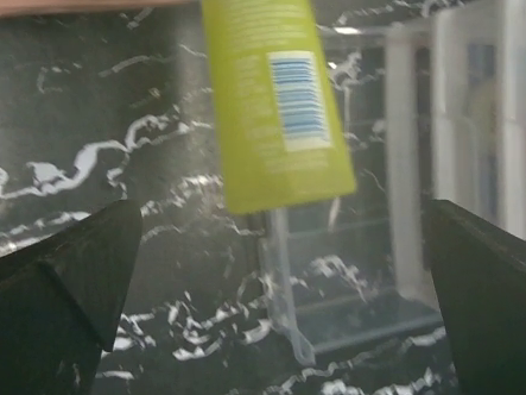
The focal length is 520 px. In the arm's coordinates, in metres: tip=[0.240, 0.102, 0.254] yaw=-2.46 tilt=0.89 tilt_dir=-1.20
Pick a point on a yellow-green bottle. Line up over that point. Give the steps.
Yellow-green bottle: at (285, 157)
Spot straight below the gripper: (255, 200)
Gap right in the picture ≈ 0.009 m
Gap up in the picture ≈ 0.014 m
Picture right, in the arm's axes = (cos(yaw), sin(yaw)) = (cos(-2.46), sin(-2.46)) = (-0.777, -0.630)
Picture up, in the arm's axes = (-sin(yaw), cos(yaw)) = (0.630, -0.777)
Move = gap right · picture right + gap up · picture up = 0.009 · (-0.777, -0.630) + 0.014 · (0.630, -0.777) = (0.002, -0.017) m
Target = tip + move = (0.240, 0.102) + (0.002, -0.017) = (0.242, 0.085) m
Length of the move = √(0.002² + (-0.017)²) = 0.017 m
Already lined up (within 0.02 m)? 0.017 < 0.02, so yes
